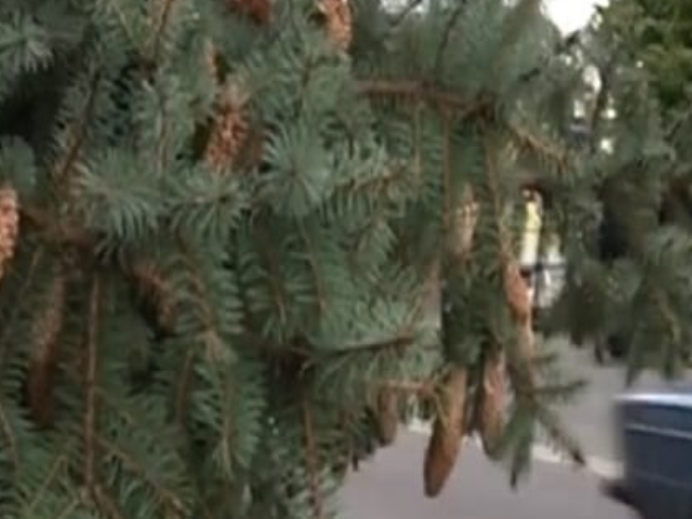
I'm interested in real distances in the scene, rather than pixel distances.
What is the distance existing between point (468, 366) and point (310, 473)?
220mm

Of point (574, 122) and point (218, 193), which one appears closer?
point (218, 193)

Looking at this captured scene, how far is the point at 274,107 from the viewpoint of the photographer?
159 cm

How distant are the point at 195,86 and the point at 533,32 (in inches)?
14.6

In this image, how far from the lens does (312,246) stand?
158 centimetres

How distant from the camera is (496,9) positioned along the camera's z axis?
69.6 inches

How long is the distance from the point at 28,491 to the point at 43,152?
298 millimetres

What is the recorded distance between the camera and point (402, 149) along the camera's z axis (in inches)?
67.4

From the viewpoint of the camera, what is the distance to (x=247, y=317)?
160 cm

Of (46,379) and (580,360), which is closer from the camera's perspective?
(46,379)

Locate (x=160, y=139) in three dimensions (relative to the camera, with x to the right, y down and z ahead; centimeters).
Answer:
(-15, -10, 152)

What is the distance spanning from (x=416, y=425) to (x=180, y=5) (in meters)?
0.51

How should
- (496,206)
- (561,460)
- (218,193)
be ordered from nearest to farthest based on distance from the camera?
(218,193) < (496,206) < (561,460)

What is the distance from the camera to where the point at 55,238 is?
5.12 feet

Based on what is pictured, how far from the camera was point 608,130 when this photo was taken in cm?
204

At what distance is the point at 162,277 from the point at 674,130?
76cm

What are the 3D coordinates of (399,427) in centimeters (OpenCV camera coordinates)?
(5, 17, 188)

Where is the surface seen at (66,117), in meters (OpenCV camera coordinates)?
(-0.24, -0.12, 1.59)

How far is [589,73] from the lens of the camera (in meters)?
1.98

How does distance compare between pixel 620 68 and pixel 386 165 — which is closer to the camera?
pixel 386 165

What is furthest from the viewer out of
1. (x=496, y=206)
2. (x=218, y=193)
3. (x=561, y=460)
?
(x=561, y=460)

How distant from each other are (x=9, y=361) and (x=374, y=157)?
36 cm

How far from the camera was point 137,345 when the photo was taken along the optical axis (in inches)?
63.4
